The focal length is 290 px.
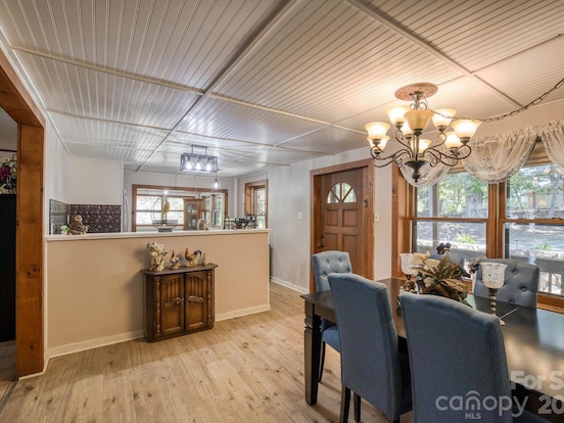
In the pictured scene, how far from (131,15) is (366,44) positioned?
115 centimetres

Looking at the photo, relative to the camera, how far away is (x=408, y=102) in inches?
91.2

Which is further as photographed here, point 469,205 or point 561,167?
point 469,205

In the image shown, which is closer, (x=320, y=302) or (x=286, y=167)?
(x=320, y=302)

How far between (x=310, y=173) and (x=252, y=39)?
3.29 metres

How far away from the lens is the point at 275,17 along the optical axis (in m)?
1.33

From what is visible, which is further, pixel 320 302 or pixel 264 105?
pixel 264 105

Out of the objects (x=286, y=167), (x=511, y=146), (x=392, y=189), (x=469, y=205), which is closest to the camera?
(x=511, y=146)

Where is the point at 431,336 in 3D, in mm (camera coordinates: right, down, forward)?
(606, 506, 1152)

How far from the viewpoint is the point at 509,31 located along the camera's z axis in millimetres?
1373

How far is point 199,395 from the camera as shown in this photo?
2.13 metres

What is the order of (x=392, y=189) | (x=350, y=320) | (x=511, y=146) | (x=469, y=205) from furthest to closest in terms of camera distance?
(x=392, y=189)
(x=469, y=205)
(x=511, y=146)
(x=350, y=320)

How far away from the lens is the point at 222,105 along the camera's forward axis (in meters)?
2.42

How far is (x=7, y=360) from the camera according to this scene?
264 cm

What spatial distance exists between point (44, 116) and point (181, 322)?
2.33 meters

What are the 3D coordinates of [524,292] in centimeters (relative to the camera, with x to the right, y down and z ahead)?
(170, 57, 198)

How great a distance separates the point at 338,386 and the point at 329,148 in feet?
9.16

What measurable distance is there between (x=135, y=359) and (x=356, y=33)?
3.08 metres

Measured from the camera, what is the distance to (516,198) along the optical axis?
2.56 m

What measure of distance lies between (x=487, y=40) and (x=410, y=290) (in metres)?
1.50

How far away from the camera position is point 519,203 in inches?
100

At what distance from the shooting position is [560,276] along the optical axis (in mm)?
2327

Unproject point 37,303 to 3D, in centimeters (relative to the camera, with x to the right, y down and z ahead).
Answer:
(-197, 75, 238)
